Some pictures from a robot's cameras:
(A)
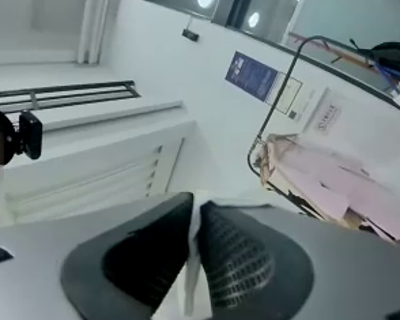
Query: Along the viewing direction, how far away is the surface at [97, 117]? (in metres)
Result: 1.65 meters.
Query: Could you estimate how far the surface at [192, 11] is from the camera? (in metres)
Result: 2.21 meters.
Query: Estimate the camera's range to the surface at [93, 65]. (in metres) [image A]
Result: 3.11 meters.
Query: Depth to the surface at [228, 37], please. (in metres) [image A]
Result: 1.66 meters.
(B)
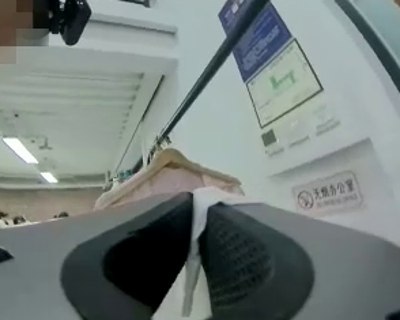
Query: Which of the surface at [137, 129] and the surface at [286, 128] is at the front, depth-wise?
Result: The surface at [286, 128].
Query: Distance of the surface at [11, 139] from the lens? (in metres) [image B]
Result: 2.12 meters.
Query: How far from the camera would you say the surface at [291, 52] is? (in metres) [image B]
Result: 0.60 meters.
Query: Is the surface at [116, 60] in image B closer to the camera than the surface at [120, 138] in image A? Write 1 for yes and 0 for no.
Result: 1
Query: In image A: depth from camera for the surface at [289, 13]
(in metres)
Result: 1.56 meters.
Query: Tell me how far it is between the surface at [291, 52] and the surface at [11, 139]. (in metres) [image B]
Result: 3.13 meters.
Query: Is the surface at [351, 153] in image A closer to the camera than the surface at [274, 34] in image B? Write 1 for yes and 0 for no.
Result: 0
